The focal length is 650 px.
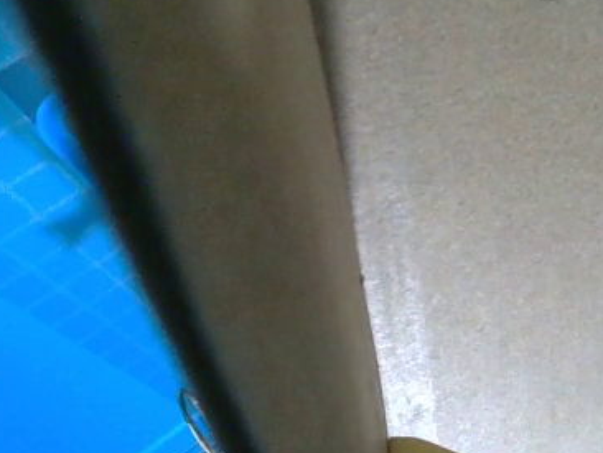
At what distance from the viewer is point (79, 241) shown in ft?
1.713

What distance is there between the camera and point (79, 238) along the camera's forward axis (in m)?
0.519

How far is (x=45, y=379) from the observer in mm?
613

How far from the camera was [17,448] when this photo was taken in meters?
0.663

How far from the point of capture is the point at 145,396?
720 mm

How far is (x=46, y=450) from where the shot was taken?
0.691m

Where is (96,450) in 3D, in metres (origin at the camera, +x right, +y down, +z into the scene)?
(-0.226, 0.250, 0.742)

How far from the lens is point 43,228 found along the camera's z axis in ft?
1.623

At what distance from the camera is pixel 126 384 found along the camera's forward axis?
687 mm

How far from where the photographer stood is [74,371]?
24.75 inches
